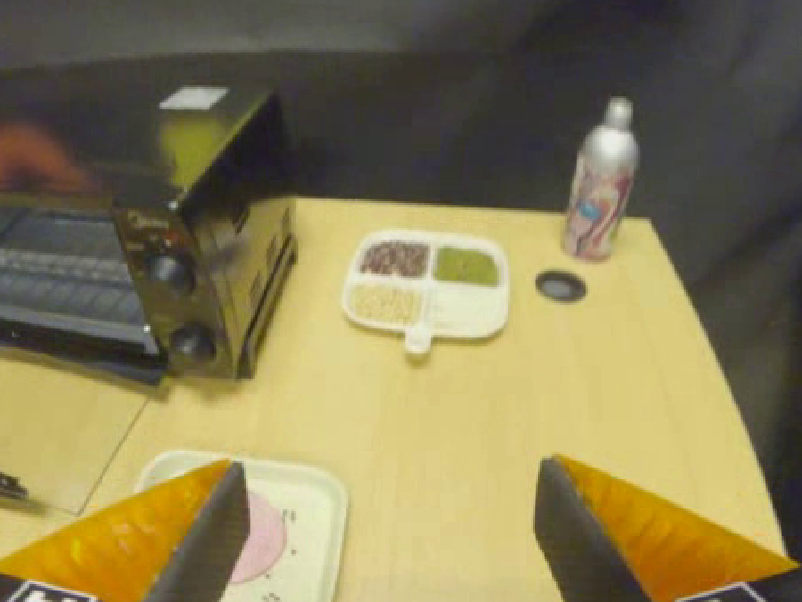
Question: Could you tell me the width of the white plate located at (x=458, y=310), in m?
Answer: 0.162

